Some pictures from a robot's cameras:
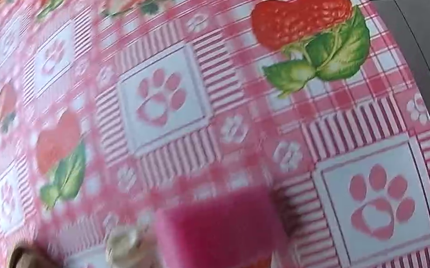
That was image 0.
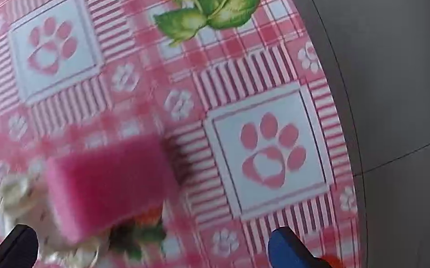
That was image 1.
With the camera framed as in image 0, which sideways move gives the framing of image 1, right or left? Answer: right
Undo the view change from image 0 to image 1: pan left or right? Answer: left
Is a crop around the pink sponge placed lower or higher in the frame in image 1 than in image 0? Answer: higher
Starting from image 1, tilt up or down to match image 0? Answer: up
